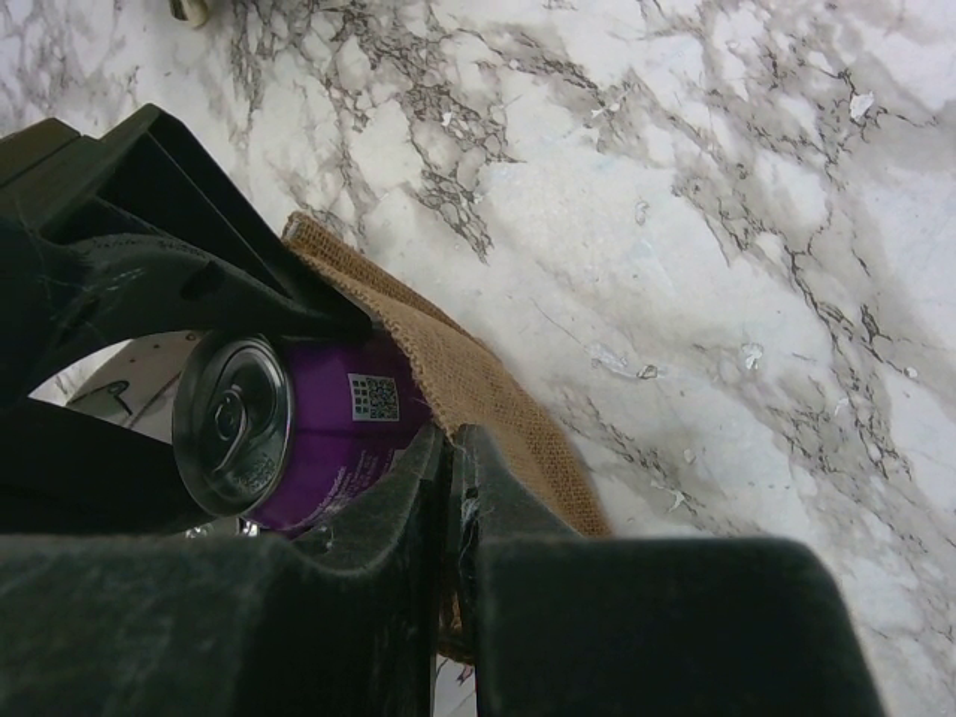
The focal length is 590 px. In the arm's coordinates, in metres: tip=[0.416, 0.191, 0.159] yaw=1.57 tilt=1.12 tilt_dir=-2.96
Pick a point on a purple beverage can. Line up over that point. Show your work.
Purple beverage can: pixel (290, 426)
Spot straight below the gripper: (543, 452)
Offset right in the picture ≈ -0.040 m
Offset up in the picture ≈ 0.002 m
Picture right, in the arm's axes = (cos(yaw), sin(yaw)) = (cos(1.57), sin(1.57)) = (0.001, 1.000)
Picture up, in the arm's axes = (-sin(yaw), cos(yaw)) = (-1.000, 0.001)
Move = offset right · picture right + offset up · picture up = -0.040 · (0.001, 1.000) + 0.002 · (-1.000, 0.001) = (-0.002, -0.040) m
Goal = tip + move = (0.416, 0.191) + (-0.002, -0.040) = (0.414, 0.151) m
Distance to move = √((-0.002)² + (-0.040)²) = 0.040 m
Already lined up (within 0.02 m)? 0.040 ≥ 0.02, so no
